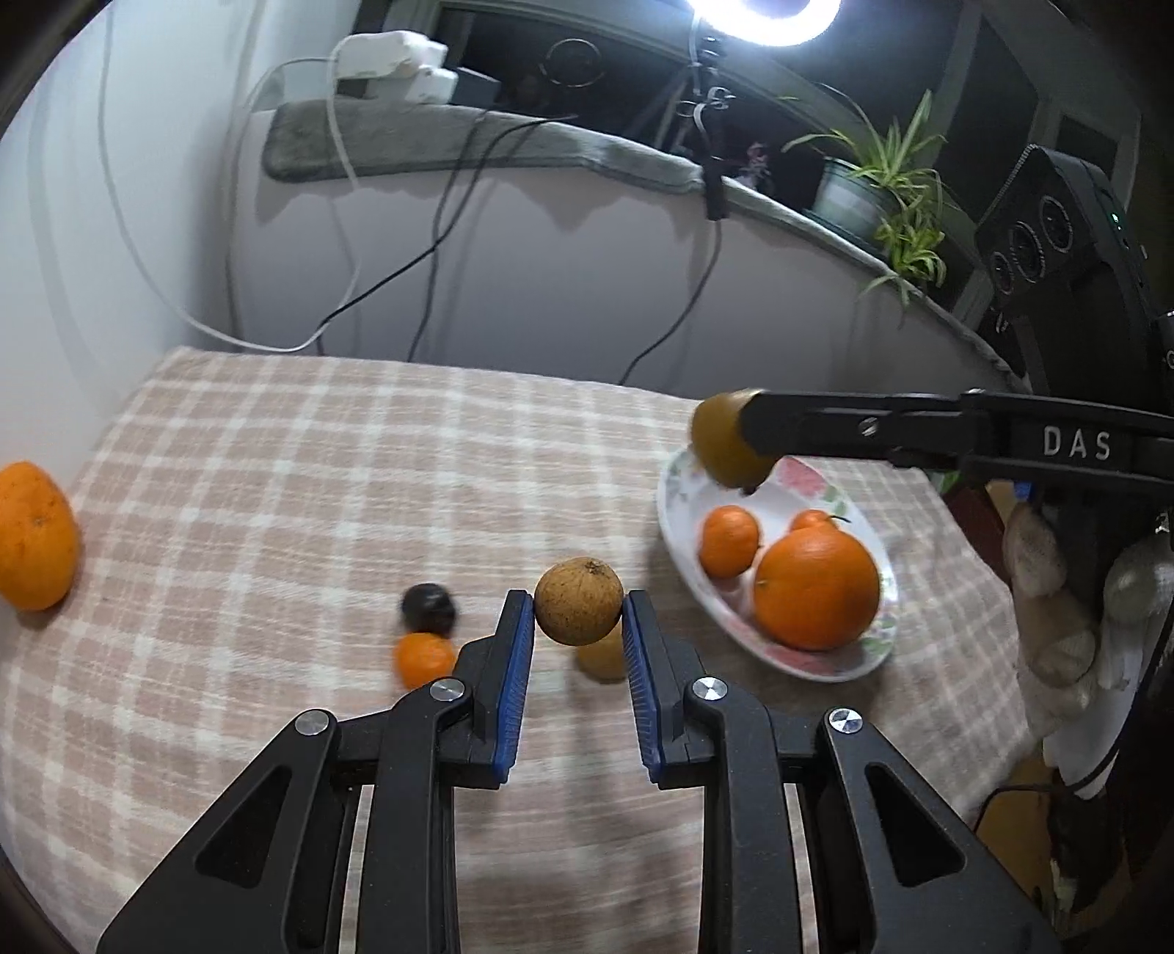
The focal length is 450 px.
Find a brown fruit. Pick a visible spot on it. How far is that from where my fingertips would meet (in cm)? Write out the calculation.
Where the fingertips would meet: at (578, 605), depth ~ 13.1 cm
Brown fruit: at (577, 594), depth ~ 11.4 cm
Forward = object depth - fingertip depth = 11.4 - 13.1 = -1.7 cm
Right of the fingertips ~ 0.0 cm
Down from the fingertips ~ -0.7 cm
Straight-line distance = sqrt(forward**2 + right**2 + down**2) = sqrt((-1.7)**2 + 0.0**2 + (-0.7)**2) = 1.8 cm
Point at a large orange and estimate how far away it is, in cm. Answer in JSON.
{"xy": [817, 584], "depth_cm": 18.7}
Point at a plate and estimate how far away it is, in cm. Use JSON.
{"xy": [687, 494], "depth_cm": 25.9}
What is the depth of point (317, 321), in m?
0.408
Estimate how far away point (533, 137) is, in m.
0.318
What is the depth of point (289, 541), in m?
0.187
